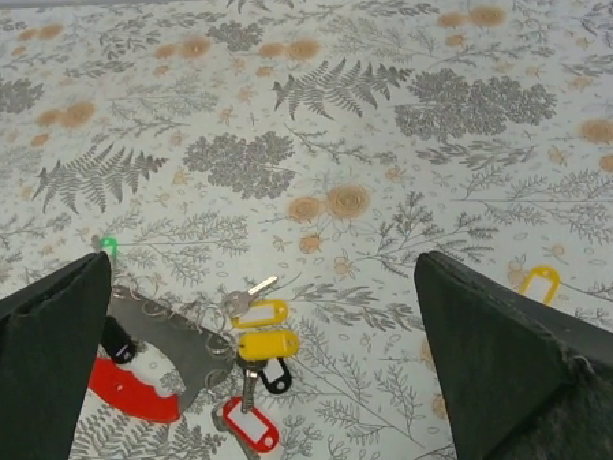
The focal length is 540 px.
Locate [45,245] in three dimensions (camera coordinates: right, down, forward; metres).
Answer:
(-0.267, 0.016, 0.529)

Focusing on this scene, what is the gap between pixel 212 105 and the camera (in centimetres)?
60.9

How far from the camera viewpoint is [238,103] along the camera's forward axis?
60.3cm

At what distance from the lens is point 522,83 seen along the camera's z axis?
55.5cm

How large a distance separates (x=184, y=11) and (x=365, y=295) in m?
0.51

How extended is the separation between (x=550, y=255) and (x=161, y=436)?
0.34 meters

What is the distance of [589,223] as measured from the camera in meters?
0.46

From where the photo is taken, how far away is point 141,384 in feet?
1.42

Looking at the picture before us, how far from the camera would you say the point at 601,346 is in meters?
0.09

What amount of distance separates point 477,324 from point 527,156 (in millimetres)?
435

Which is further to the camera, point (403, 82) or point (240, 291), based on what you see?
point (403, 82)

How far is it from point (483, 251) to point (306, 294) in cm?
15.2

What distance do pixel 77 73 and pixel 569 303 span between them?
2.081ft

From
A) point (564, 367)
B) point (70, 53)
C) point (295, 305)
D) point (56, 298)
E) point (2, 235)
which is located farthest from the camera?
point (70, 53)

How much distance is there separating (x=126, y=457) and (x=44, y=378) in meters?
0.34

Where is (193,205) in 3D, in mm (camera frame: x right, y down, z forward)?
(-114, -25, 530)

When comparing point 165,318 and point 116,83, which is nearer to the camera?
point 165,318

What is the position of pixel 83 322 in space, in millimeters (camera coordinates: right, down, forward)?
(-53, 22, 125)

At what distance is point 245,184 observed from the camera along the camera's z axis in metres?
0.53

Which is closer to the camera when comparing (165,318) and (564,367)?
(564,367)

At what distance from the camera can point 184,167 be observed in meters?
0.56

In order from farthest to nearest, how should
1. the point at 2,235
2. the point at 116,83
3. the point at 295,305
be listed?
the point at 116,83 → the point at 2,235 → the point at 295,305

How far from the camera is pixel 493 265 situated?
17.69 inches
